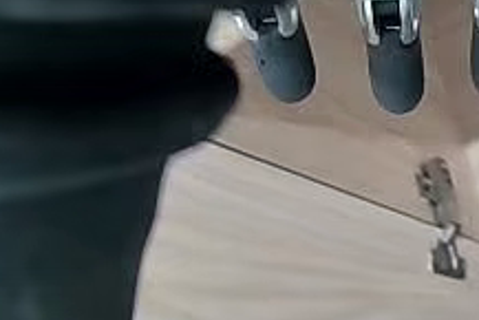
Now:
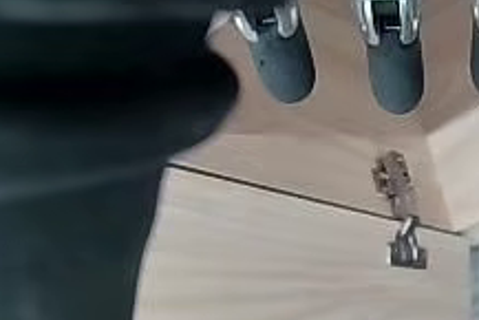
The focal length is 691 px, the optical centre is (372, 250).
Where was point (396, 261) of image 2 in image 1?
[436, 268]
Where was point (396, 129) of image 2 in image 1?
[437, 136]
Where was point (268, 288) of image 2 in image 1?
[311, 283]
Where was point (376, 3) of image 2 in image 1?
on the gripper
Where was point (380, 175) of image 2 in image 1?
[423, 180]
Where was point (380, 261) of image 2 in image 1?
[422, 267]
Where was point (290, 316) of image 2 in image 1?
[331, 315]
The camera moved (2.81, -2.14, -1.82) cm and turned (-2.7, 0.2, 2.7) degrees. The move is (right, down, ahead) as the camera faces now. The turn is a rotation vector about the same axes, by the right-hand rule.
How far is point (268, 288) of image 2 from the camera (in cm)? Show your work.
Match in image 1: (311, 283)
Lens distortion: small
Without the rotation = (311, 283) rotated by (2.7, -0.2, -2.7) degrees = (310, 253)
Disparity in x = 310 - 268 = 42 px
Pixels from centre = 310 - 372 = -62 px
Depth = (focal length * move right - pixels from centre * move ahead) / disparity = (691 * 2.81 - (-62) * (-1.82)) / 42 = (1941.71 - 112.84) / 42 = 1828.87 / 42 = 43.5 cm
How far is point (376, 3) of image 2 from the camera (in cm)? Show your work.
Match in image 1: it moves with the camera, so can't triangulate
Depth ~ 14.1 cm
